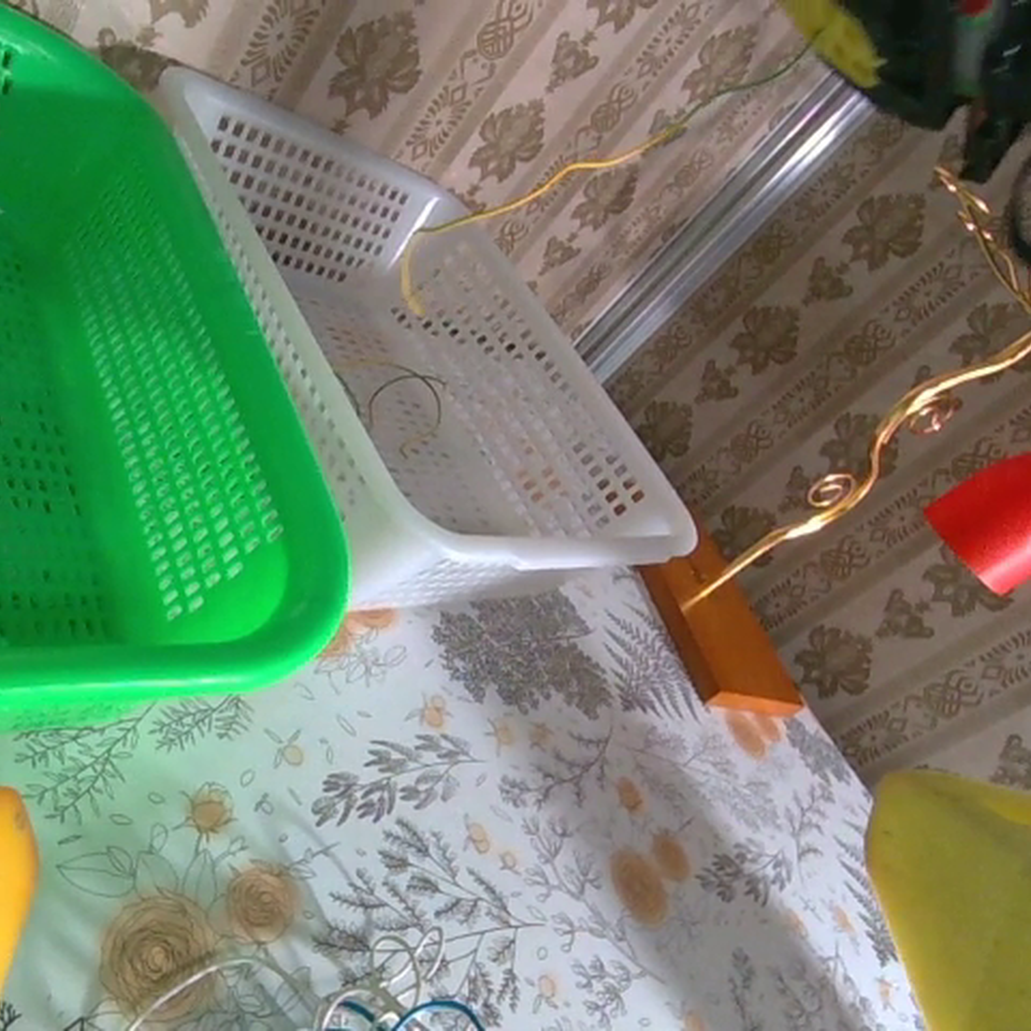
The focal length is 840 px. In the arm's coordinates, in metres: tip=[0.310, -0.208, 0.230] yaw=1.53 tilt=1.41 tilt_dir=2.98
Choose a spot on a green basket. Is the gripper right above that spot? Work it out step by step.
Green basket: at (35, 503)
Where the gripper would land: below the picture
Gap right in the picture ~ -0.066 m
Gap up in the picture ~ 0.226 m
Picture right, in the arm's axes = (cos(yaw), sin(yaw)) = (cos(1.53), sin(1.53)) = (0.041, 0.999)
Picture up, in the arm's axes = (-sin(yaw), cos(yaw)) = (-0.999, 0.041)
Move = gap right * picture right + gap up * picture up = -0.066 * (0.041, 0.999) + 0.226 * (-0.999, 0.041) = (-0.228, -0.057) m
Goal = tip + move = (0.310, -0.208) + (-0.228, -0.057) = (0.082, -0.265) m
Distance to move = sqrt((-0.228)**2 + (-0.057)**2) = 0.235 m
Lined up (within 0.02 m)? 0.235 >= 0.02, so no
